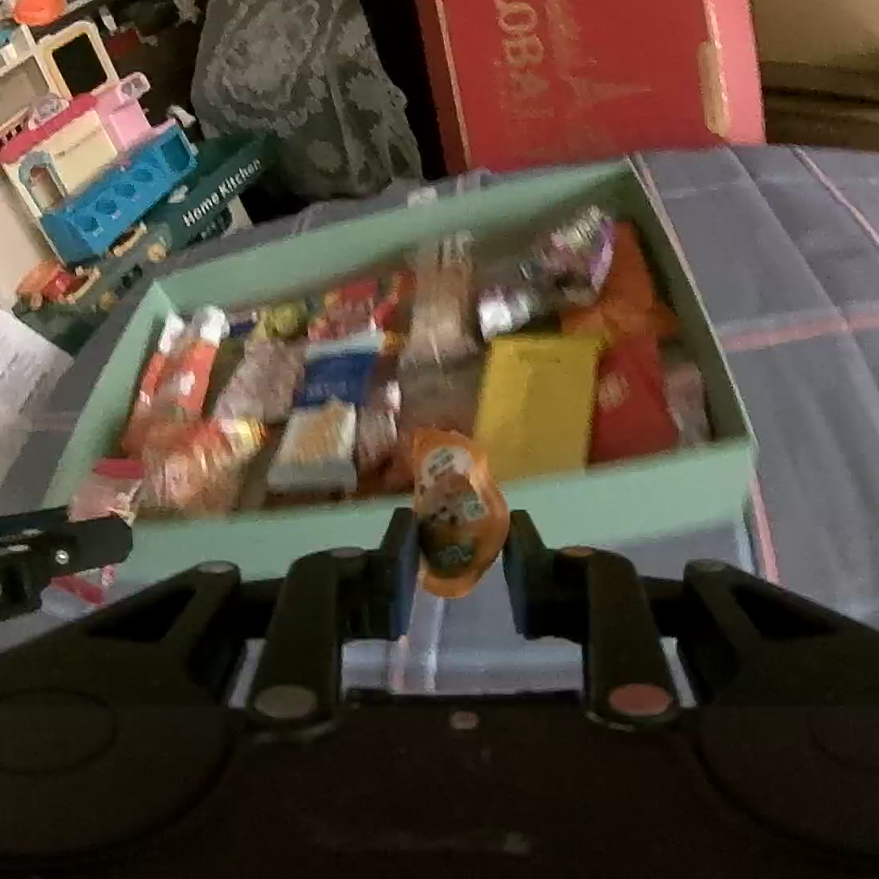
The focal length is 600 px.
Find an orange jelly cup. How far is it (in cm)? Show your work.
Position in the image: (456, 509)
Edges: (414, 515), (508, 506)
Size in the image = sqrt((508 - 414)^2 + (515 - 506)^2) = 94 px
True size: about 2.2 cm
Distance from the camera = focal length * true size / size in the image = 600 * 2.2 / 94 = 14.0 cm
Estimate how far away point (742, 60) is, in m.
0.48
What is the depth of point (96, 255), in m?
0.79
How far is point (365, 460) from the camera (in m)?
0.31
